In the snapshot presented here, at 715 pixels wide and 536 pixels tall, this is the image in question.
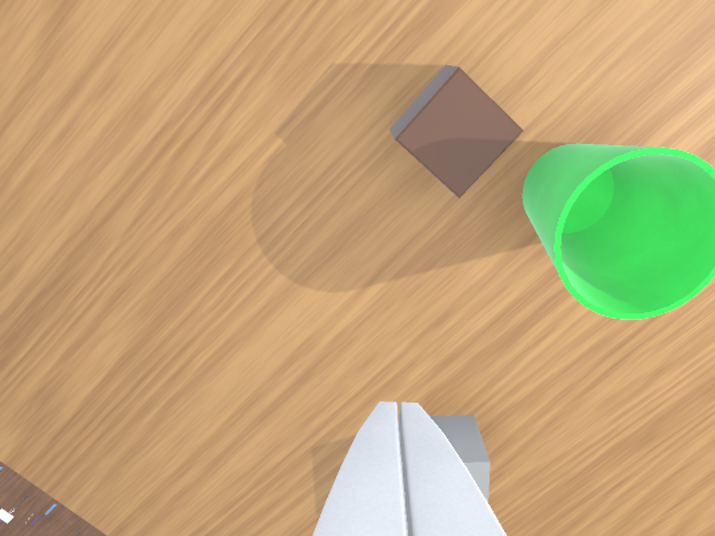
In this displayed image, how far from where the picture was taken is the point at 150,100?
383mm

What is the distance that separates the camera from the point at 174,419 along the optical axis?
17.92 inches

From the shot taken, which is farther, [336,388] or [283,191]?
[336,388]

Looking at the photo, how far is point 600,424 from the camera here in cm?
46.2

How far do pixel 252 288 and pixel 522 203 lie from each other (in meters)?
0.186

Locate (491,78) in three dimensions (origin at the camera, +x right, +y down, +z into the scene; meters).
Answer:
(0.080, -0.114, 0.382)

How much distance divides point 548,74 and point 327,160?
0.469 feet

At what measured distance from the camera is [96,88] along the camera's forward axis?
38.0cm

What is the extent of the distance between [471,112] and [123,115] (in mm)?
210

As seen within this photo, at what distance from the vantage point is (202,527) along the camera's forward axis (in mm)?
487

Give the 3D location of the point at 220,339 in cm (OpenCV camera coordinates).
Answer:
(-9.5, 5.0, 43.5)

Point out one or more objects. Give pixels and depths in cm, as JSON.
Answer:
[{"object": "block", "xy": [455, 130], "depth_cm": 34.3}, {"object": "cup", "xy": [630, 224], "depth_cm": 37.9}]

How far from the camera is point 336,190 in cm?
40.3

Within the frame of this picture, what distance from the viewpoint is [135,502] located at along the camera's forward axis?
479 mm

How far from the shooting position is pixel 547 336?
43.8 cm

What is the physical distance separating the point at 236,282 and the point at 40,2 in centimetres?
20.0
